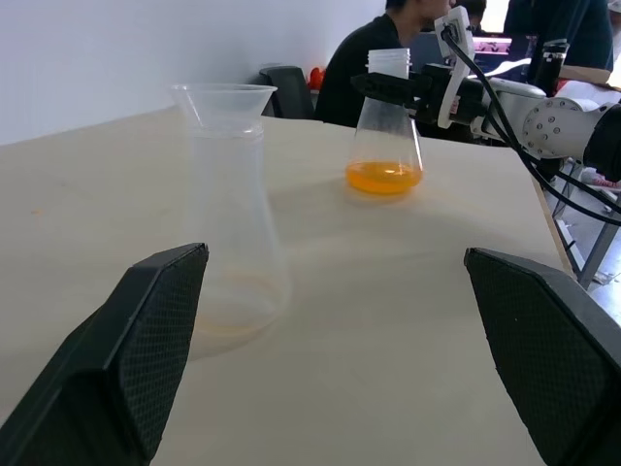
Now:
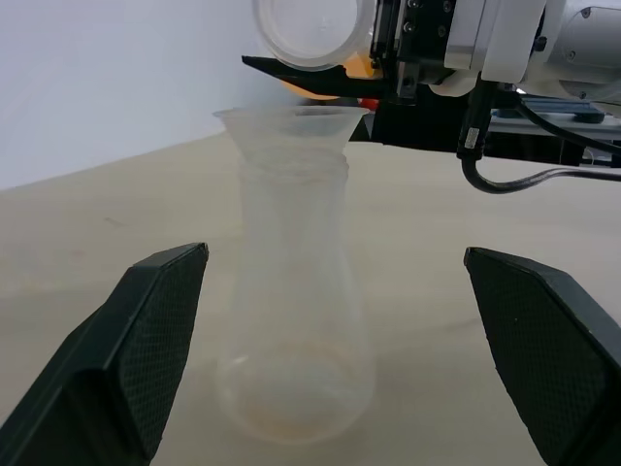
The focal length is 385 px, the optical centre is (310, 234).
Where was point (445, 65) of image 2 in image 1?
moved
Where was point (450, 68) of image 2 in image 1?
moved
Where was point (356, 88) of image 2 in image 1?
moved
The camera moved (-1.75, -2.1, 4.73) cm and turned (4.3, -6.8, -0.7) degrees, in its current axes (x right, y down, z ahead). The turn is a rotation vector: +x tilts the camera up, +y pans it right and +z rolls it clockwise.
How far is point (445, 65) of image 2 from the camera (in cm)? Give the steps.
Match in image 1: it moved, so can't triangulate
Depth ≈ 17.6 cm
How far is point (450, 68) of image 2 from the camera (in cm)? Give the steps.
Match in image 1: it moved, so can't triangulate
Depth ≈ 17.8 cm
